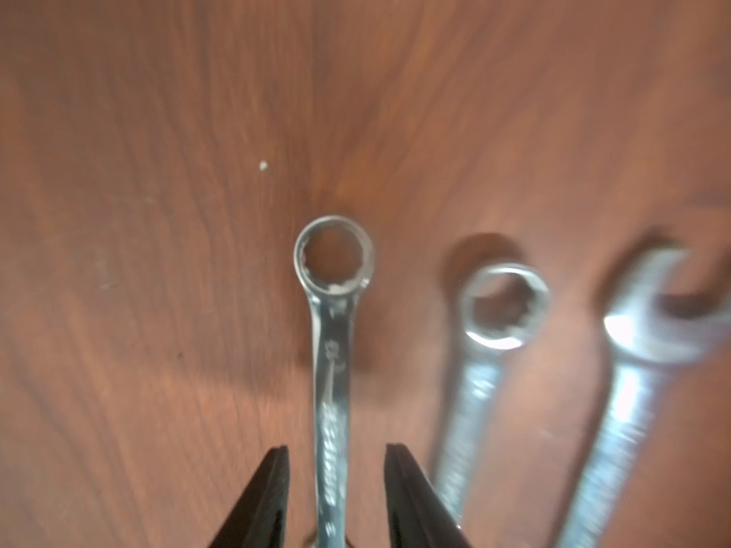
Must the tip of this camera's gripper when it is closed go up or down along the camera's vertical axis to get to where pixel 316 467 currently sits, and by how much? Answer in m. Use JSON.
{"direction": "down", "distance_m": 0.017}

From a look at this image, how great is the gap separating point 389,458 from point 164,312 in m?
0.081

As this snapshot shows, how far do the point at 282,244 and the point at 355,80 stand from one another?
0.138 ft

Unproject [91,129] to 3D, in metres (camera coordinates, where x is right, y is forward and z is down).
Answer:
(-0.070, 0.073, -0.035)

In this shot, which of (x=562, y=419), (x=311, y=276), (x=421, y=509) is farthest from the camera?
(x=562, y=419)

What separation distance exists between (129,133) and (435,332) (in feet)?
0.319

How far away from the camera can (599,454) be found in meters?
0.113

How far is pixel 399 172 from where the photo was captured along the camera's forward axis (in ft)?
0.253

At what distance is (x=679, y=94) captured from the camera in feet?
0.235

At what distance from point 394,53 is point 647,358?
0.106m

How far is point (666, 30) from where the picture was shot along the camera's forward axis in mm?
67

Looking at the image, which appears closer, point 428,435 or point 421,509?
point 421,509

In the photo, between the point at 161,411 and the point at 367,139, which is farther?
the point at 161,411

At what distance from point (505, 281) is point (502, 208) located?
2.0cm

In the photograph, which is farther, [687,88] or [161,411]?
[161,411]

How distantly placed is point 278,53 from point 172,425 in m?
0.123

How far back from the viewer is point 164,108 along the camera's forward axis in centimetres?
7.1

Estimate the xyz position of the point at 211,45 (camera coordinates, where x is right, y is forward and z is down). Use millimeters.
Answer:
(-35, 67, -48)

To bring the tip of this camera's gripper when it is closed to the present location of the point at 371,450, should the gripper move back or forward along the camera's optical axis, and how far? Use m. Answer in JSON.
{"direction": "forward", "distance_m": 0.021}

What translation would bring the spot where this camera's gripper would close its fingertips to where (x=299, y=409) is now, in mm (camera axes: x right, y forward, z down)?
(-16, 14, -6)

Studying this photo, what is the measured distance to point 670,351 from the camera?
0.097 m

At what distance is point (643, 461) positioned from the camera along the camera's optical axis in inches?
4.57

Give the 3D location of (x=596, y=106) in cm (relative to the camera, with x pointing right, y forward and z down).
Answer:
(5.0, 7.2, -3.5)

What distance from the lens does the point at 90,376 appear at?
104 mm

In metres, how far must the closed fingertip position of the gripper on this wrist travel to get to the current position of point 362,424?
0.017

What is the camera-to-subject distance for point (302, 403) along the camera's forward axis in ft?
0.352

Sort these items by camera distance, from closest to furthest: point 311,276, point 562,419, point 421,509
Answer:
1. point 421,509
2. point 311,276
3. point 562,419
